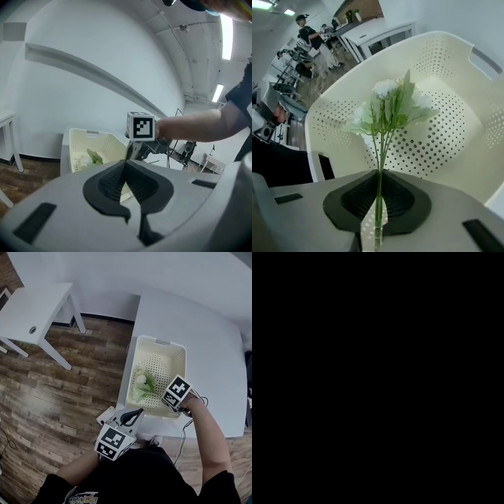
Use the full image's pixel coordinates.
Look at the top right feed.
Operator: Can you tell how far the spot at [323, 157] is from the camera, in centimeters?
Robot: 13.0
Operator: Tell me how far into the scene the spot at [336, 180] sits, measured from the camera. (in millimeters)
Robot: 73
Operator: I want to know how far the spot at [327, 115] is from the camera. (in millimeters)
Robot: 167
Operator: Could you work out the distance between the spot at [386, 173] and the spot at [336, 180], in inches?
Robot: 2.2
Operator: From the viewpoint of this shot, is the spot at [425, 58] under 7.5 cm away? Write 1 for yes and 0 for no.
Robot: 0
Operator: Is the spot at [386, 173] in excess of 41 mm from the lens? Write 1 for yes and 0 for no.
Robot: 1
